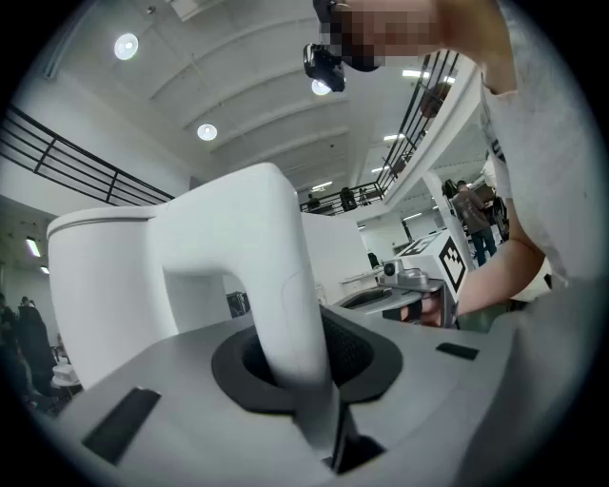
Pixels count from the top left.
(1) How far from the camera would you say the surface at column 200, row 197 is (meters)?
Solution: approximately 0.063 m
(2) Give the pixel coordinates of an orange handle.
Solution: I don't see an orange handle.
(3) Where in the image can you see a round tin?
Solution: I can't see the round tin here.
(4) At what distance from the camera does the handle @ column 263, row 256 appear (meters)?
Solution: approximately 0.062 m
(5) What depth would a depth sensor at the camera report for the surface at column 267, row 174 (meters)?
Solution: approximately 0.062 m
